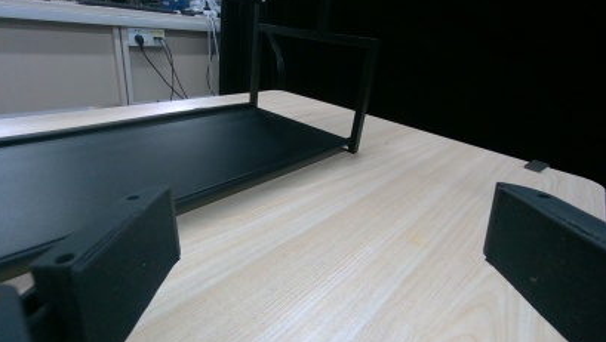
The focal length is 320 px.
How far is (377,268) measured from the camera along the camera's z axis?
21.1 centimetres

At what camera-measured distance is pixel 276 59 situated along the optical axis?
1474 mm

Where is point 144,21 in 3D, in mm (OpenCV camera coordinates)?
(-727, -687, 1474)

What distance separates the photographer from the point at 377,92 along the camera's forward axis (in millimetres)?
1227

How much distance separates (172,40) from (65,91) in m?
0.529

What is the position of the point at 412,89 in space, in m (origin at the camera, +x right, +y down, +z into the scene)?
(0.390, -0.289, 1.138)

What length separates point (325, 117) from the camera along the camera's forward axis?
55.0 cm

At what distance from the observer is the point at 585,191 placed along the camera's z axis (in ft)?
1.228

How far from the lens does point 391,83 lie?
46.54 inches

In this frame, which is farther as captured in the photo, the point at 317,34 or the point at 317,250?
the point at 317,34

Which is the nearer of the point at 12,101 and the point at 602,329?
the point at 602,329

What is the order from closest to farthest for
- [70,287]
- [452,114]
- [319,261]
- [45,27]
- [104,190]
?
[70,287], [319,261], [104,190], [452,114], [45,27]

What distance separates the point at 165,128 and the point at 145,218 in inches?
14.02

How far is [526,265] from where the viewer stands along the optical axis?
82mm

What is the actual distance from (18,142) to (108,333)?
1.150 feet

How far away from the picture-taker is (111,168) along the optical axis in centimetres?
29.0

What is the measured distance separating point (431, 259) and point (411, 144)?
10.39 inches

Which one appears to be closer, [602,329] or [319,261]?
[602,329]

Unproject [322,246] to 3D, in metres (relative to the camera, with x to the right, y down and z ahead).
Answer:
(0.014, 0.053, 0.227)

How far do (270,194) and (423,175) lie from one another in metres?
0.183

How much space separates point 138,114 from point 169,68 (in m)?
1.334

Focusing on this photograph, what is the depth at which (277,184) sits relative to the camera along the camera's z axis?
0.308 m

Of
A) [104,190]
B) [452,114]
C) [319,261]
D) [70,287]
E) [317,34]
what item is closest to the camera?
[70,287]
